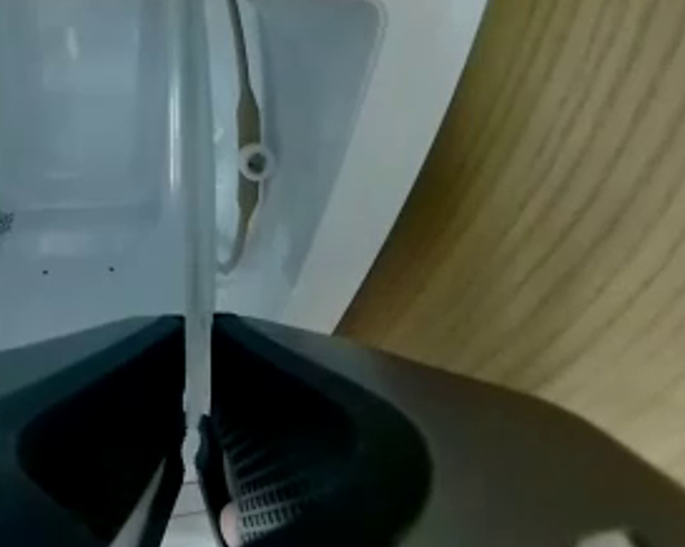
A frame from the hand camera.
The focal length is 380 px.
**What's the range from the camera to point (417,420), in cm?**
7.5 cm

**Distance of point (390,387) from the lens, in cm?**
8.4 cm

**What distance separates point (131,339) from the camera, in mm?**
84 mm

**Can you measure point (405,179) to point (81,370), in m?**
0.088 m

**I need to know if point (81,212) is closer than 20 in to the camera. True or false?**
true

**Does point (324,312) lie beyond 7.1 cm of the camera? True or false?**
true

